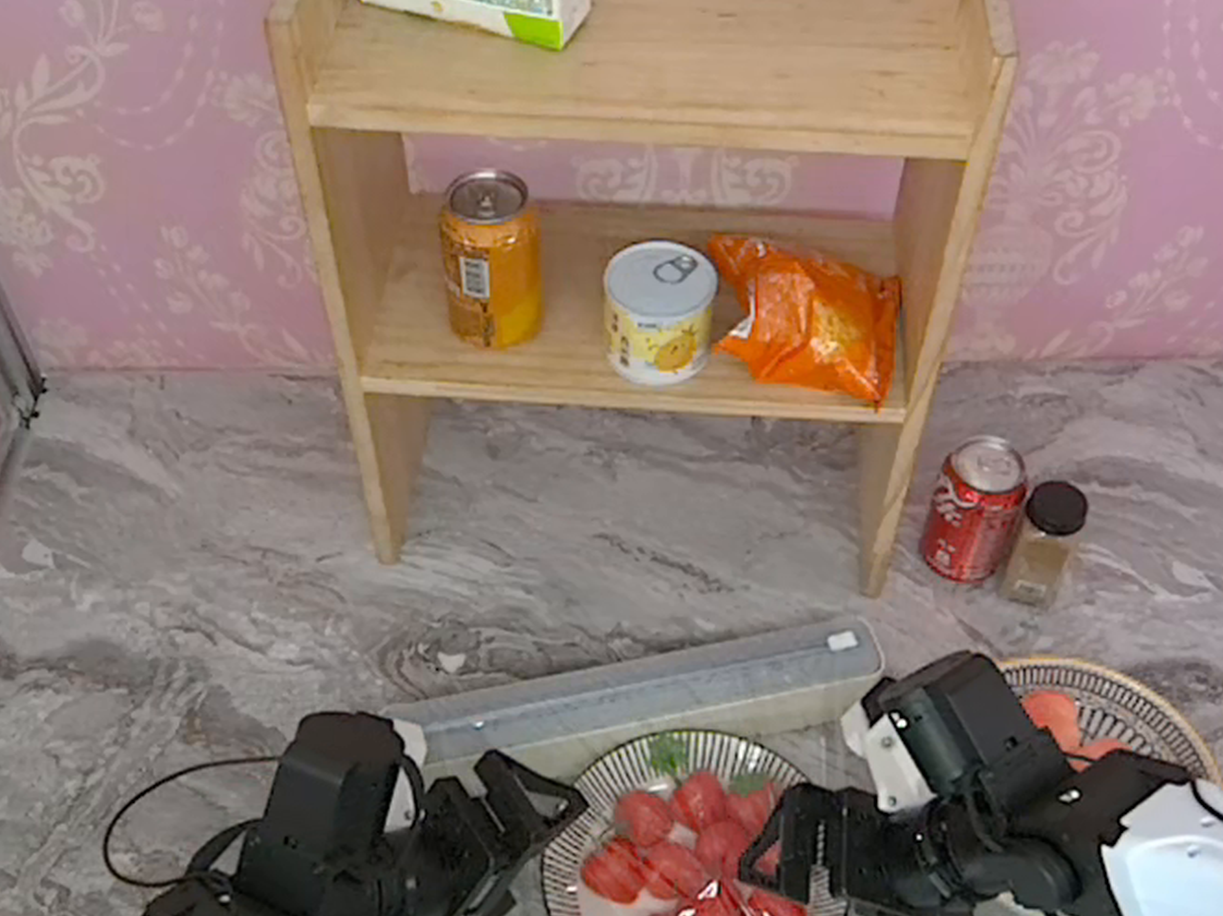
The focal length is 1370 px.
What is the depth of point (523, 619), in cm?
106.7
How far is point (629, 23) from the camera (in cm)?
82.2
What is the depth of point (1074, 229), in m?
1.14
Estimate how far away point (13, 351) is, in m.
1.22
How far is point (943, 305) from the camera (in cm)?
84.1
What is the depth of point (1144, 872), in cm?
60.7
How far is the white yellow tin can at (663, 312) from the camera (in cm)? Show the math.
True span ≈ 9.9 cm
Edges: (663, 239), (663, 386)
Span in the image = 386 - 239 = 147 px
Distance = focal length * true span / span in the image = 1370 * 9.9 / 147 = 92.3 cm
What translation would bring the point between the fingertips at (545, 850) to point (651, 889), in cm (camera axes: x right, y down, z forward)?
6.8, 3.4, 3.3
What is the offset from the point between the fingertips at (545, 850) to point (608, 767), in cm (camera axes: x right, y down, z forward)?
4.0, -3.8, 8.0
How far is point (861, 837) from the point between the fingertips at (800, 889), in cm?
10.7
